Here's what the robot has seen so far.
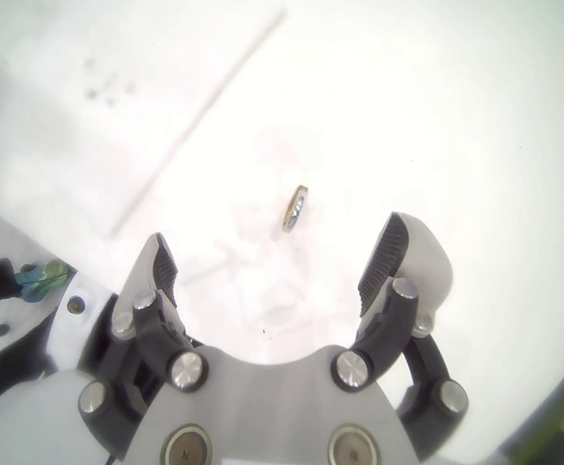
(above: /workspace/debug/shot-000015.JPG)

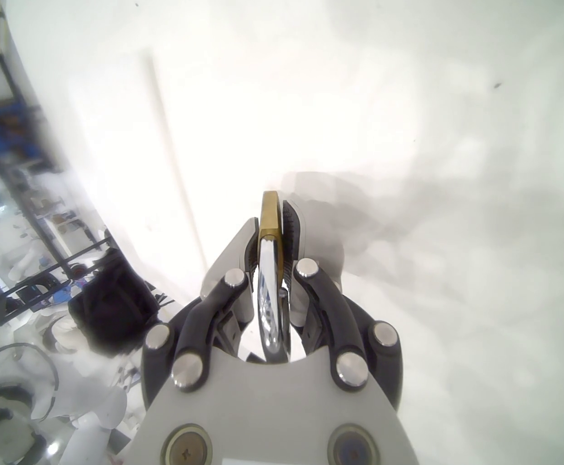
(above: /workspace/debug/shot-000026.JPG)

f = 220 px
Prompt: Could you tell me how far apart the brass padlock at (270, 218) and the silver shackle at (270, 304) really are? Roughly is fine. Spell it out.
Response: four centimetres

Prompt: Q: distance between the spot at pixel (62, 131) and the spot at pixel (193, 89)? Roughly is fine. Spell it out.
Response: forty-two centimetres

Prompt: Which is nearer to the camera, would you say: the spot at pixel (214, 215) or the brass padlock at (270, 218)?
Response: the brass padlock at (270, 218)

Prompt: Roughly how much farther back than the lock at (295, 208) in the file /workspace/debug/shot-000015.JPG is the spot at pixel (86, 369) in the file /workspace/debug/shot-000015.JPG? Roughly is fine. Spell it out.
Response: thirty-seven centimetres

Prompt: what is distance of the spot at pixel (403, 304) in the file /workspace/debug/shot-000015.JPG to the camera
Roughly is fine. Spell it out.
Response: seven centimetres

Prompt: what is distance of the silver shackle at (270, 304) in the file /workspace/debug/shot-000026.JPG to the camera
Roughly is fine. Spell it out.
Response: nine centimetres

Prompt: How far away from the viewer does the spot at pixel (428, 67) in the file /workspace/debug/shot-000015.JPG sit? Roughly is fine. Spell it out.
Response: nineteen centimetres

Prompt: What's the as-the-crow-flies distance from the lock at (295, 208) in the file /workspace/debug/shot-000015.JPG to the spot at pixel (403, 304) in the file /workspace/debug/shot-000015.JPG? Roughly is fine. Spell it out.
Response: sixteen centimetres

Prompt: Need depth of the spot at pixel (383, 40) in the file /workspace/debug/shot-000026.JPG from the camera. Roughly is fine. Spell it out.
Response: seven centimetres

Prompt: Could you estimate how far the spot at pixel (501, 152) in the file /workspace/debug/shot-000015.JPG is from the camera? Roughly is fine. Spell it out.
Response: twenty centimetres

